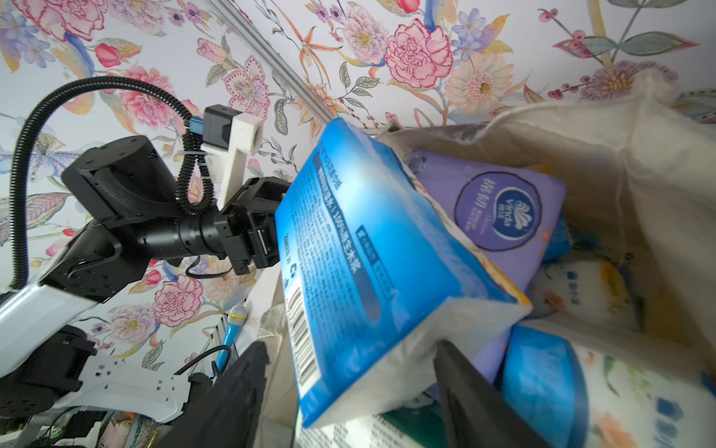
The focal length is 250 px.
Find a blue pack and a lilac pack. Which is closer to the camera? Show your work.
Blue pack: pixel (391, 285), depth ≈ 8.2 cm
Lilac pack: pixel (501, 202), depth ≈ 14.0 cm
Compare the depths: 8.2 < 14.0
Closer: blue pack
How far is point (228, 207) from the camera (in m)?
0.24
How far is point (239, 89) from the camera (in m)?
0.73
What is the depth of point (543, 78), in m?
0.38
